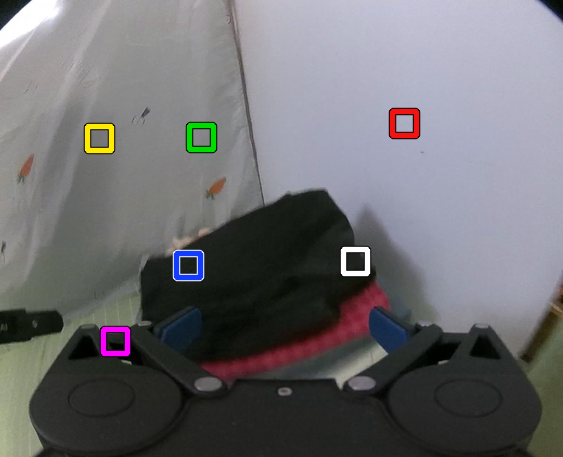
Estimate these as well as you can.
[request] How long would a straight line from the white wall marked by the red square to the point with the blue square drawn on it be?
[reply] 29.7 cm
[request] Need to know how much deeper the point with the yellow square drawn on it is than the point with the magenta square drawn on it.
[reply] 36.4 cm
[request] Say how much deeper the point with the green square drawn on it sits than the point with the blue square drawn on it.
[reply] 28.3 cm
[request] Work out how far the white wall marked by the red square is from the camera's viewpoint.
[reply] 25.6 cm
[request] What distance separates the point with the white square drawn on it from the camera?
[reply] 28.0 cm
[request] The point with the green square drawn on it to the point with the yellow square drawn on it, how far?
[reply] 24.7 cm
